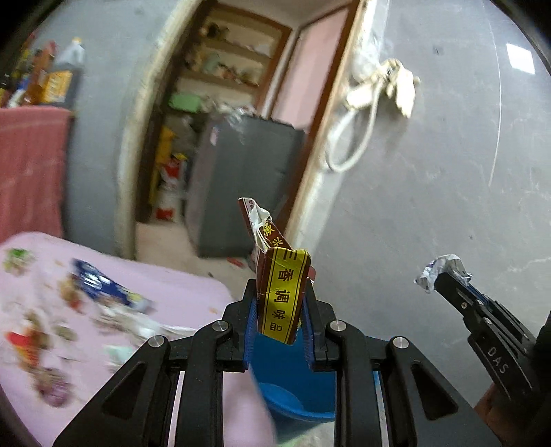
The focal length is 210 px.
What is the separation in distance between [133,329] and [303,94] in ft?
5.028

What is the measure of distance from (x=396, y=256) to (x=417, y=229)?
11.8 centimetres

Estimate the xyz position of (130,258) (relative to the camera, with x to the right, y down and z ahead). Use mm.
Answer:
(-577, 105, 686)

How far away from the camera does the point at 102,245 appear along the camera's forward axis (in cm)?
56.7

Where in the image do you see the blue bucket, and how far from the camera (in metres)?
(296, 395), 0.452 metres

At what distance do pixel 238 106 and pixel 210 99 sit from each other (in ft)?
0.990

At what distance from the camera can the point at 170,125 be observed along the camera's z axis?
1307mm

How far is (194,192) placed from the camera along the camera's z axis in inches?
49.68

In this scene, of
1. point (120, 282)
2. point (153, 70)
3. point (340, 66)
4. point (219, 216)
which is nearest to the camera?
point (120, 282)

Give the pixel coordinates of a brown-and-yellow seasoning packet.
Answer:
[281, 292]

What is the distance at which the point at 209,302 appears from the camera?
0.304 meters

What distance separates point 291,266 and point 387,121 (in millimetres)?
827

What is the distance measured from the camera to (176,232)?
4.456 ft

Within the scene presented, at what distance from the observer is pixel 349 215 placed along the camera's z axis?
0.822m

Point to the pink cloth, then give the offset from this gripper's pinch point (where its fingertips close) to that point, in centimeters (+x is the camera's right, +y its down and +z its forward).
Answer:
[193,292], offset (-13.2, 6.2, 17.8)

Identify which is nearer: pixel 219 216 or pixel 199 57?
pixel 219 216

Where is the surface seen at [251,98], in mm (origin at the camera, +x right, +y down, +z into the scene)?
(-243, -1271, 1722)

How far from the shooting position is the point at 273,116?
1.605 meters

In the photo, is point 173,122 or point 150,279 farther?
point 173,122

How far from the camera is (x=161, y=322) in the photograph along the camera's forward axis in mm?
225
